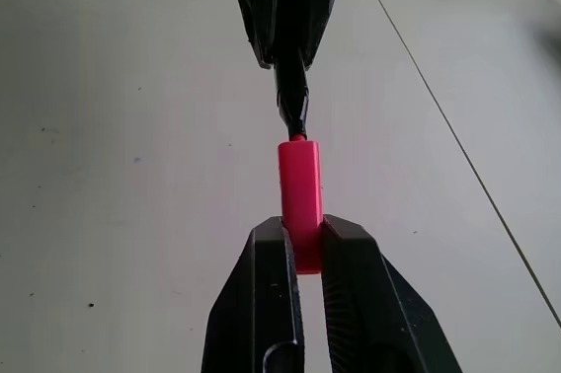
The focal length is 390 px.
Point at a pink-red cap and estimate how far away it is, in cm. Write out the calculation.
Pixel: (300, 194)
Endpoints: (297, 137), (307, 273)
Size in the image = √((307 − 297)² + (273 − 137)²) = 136 px
Actual size ≈ 3.4 cm
Distance = focal length × actual size / size in the image = 390 × 3.4 / 136 = 9.8 cm
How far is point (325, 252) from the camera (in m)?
0.091
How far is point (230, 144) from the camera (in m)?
0.222
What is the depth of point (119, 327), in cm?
15.7
